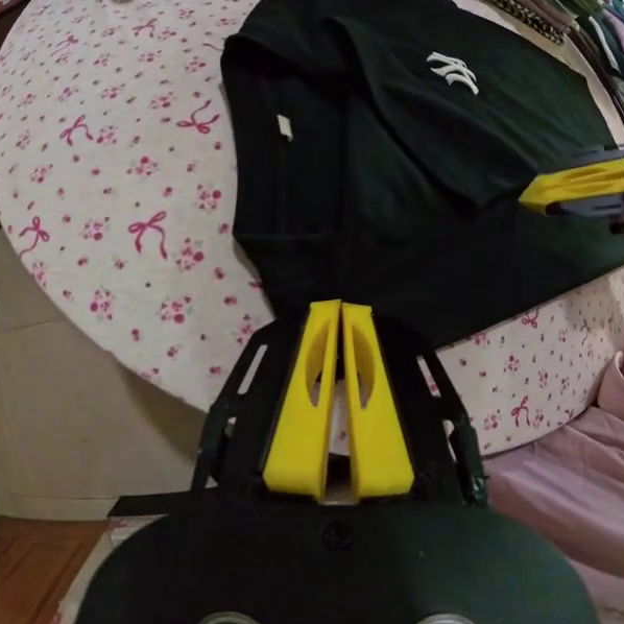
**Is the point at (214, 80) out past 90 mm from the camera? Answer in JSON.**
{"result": true}

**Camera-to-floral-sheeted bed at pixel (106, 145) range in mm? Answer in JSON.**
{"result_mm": 167}

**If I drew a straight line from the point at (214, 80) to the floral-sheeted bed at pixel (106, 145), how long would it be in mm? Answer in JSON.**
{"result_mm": 99}

